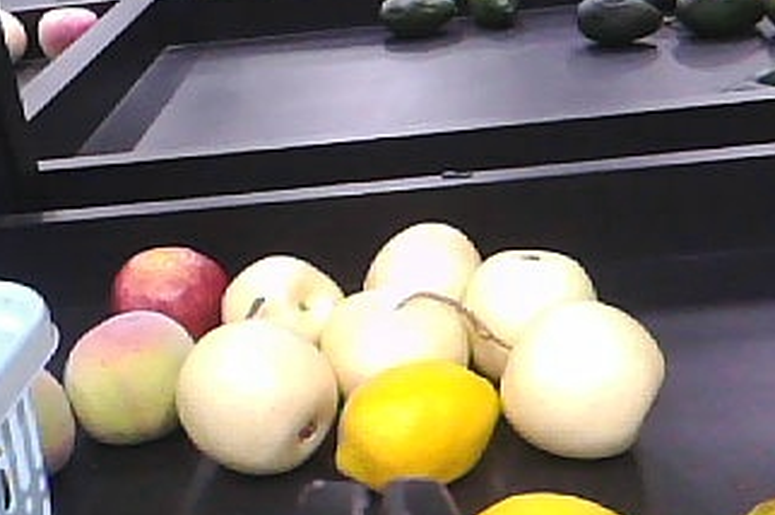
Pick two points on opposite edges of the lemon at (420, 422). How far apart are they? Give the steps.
Physical size ≈ 8.3 cm
Opposite edges: (340, 431), (500, 415)
Size in pixels = √((500 - 340)² + (431 - 415)²) = 161 px
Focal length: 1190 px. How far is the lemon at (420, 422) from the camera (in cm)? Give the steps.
Depth = focal length · physical size / size in pixels = 1190 · 8.3 / 161 = 61.3 cm
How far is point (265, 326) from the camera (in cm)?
63.9
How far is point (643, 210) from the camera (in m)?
0.82
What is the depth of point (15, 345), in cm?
46.4
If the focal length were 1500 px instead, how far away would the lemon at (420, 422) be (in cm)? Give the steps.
Depth = focal length · physical size / size in pixels = 1500 · 8.3 / 161 = 77.3 cm
